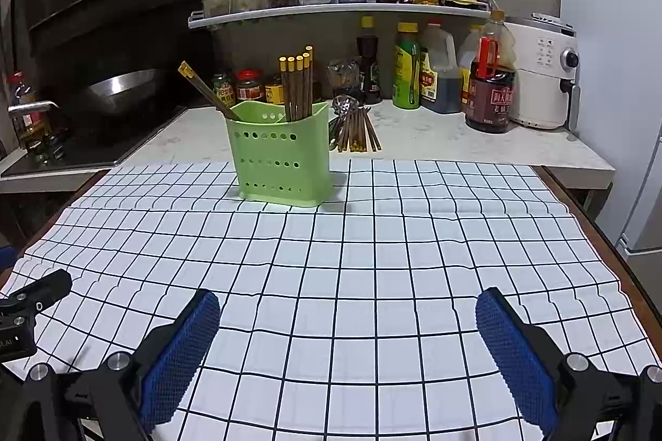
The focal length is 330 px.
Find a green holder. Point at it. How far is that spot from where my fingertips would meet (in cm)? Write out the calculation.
Where the fingertips would meet: at (349, 291), depth ≈ 12.9 cm
Green holder: at (282, 159), depth ≈ 44.0 cm
Forward = object depth − fingertip depth = 44.0 − 12.9 = 31.1 cm
Right of the fingertips ≈ -9.0 cm
Down from the fingertips ≈ -9.5 cm
Total distance = √(forward² + right² + down²) = √(31.1² + (-9.0)² + (-9.5)²) = 33.7 cm
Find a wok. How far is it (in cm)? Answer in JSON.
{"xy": [114, 97], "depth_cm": 68.8}
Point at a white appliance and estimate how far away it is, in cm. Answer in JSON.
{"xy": [546, 44], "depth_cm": 61.9}
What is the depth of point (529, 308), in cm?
29.3
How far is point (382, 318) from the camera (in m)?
0.302
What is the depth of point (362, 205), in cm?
46.6
